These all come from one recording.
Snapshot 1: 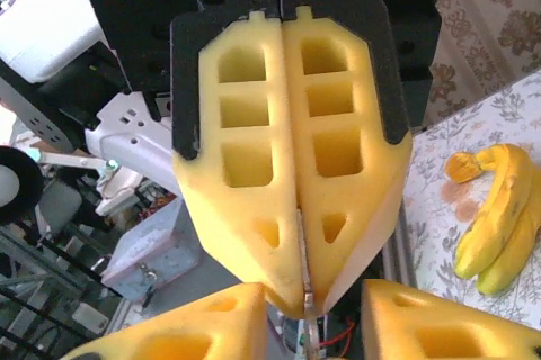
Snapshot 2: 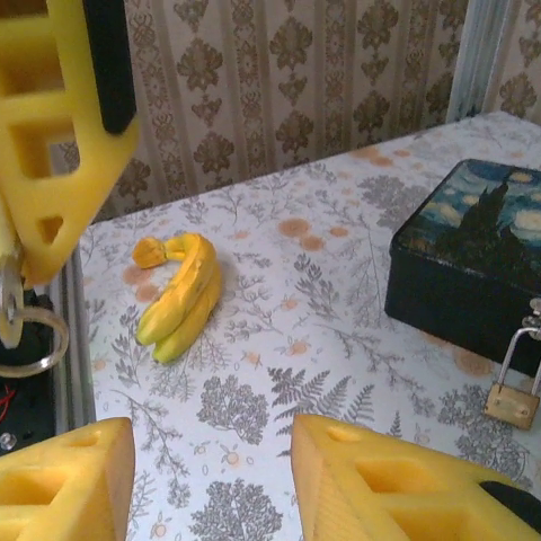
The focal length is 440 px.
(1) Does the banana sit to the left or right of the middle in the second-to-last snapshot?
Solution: right
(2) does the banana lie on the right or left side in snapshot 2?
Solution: left
